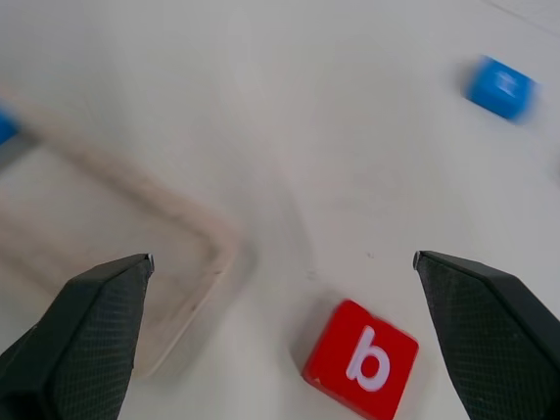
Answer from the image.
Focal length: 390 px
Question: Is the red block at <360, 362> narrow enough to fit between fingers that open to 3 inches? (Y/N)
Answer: Y

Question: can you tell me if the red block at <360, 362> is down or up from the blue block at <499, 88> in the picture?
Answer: down

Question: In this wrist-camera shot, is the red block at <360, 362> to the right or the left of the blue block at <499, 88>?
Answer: left

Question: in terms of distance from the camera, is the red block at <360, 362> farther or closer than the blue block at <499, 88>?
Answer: closer

